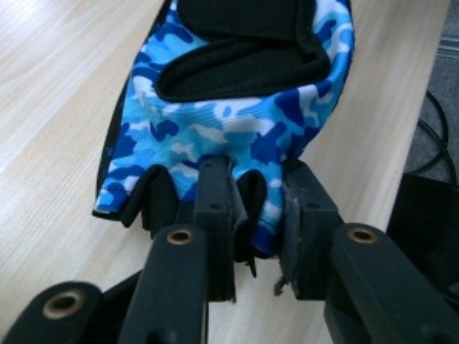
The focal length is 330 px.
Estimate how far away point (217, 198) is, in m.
0.08
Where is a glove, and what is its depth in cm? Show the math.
Position in the image: (232, 91)
Edge pixels: (133, 68), (318, 130)
Apparent size = sqrt((318 - 133)^2 + (130 - 68)^2) = 195 px
Physical size ≈ 5.8 cm
Depth = focal length * physical size / apparent size = 330 * 5.8 / 195 = 9.8 cm
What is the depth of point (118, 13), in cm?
25.4
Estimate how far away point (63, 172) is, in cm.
17.9
